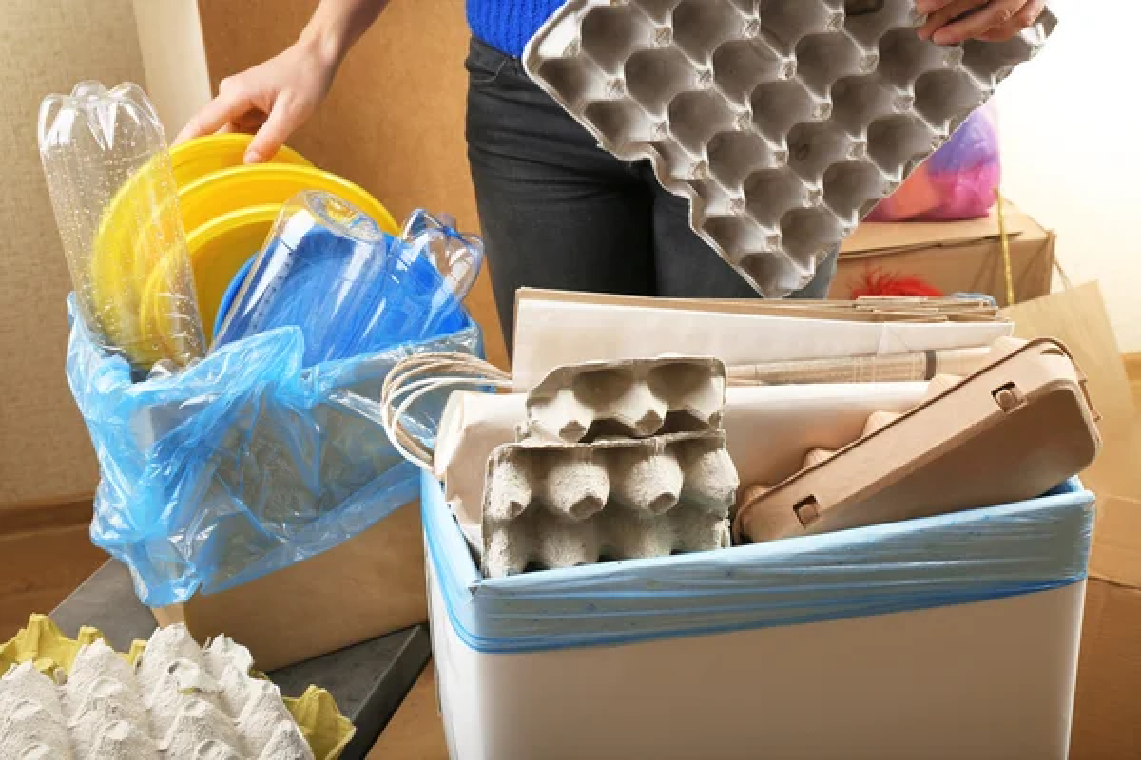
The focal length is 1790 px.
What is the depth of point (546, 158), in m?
1.555
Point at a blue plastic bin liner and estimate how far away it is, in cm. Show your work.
Pixel: (763, 576)
Edge pixels: (449, 605), (1088, 548)
Size in the image = sqrt((1088 - 449)**2 + (605 - 548)**2) = 642 px
True size ~ 40.6 cm
Distance from the camera = focal length * true size / size in the image = 1790 * 40.6 / 642 = 113.2 cm
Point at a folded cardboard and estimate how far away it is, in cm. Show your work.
Pixel: (721, 331)
Edge pixels: (516, 331), (1010, 331)
Size in the image = 1010 - 516 = 494 px
True size ~ 35.0 cm
Distance from the camera = focal length * true size / size in the image = 1790 * 35.0 / 494 = 126.8 cm
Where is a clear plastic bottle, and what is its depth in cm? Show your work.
Pixel: (122, 223)
Edge pixels: (84, 82), (156, 360)
Size in the image = sqrt((156 - 84)**2 + (360 - 82)**2) = 287 px
True size ~ 23.7 cm
Distance from the camera = focal length * true size / size in the image = 1790 * 23.7 / 287 = 147.8 cm
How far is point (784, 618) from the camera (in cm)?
114.1
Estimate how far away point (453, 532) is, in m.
1.180
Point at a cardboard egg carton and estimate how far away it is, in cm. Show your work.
Pixel: (944, 449)
Edge pixels: (734, 529), (1084, 396)
Size in the image = sqrt((1084 - 734)**2 + (529 - 396)**2) = 374 px
True size ~ 24.2 cm
Distance from the camera = focal length * true size / size in the image = 1790 * 24.2 / 374 = 115.8 cm
